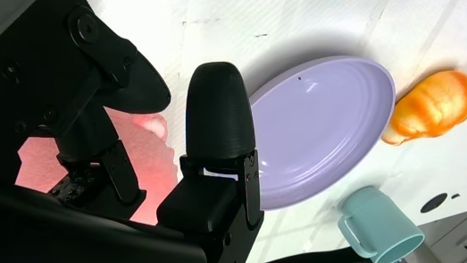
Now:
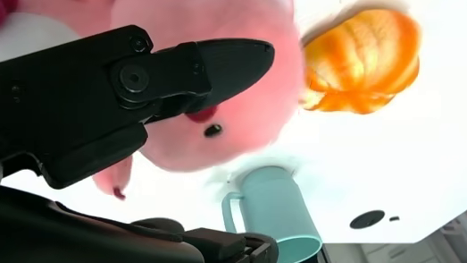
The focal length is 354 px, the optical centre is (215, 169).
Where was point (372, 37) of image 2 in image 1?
[445, 95]
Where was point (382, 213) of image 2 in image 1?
[445, 194]
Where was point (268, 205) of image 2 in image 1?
[375, 219]
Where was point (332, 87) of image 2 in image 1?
[419, 131]
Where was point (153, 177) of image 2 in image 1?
[282, 221]
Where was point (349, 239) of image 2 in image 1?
[420, 222]
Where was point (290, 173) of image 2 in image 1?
[377, 187]
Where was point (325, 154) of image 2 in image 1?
[402, 167]
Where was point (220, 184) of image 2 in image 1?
[327, 211]
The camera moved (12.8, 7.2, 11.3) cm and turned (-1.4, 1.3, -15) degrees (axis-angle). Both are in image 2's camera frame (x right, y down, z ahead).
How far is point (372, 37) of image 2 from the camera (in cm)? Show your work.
Match in image 1: (445, 95)
Lens distortion: small
Corrected for the turn = (445, 95) rotated by (1.4, -1.3, 15) degrees = (447, 148)
Parallax in y = 148 − 37 = 111 px
Pixels from centre = 148 − 169 = -21 px
Depth = (focal length × move down − pixels from centre × move ahead) / parallax = (354 × 7.2 − (-21) × 11.3) / 111 = (2548.8 − (-237.3)) / 111 = 2786.1 / 111 = 25.1 cm
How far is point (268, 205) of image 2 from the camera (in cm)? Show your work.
Match in image 1: (375, 219)
Lens distortion: small
Corrected for the turn = (375, 219) rotated by (1.4, -1.3, 15) degrees = (348, 248)
Parallax in x = 348 − 268 = 80 px
Pixels from centre = 348 − 215 = 133 px
Depth = (focal length × move right − pixels from centre × move ahead) / parallax = (354 × 12.8 − 133 × 11.3) / 80 = (4531.2 − 1502.9) / 80 = 3028.3 / 80 = 37.9 cm
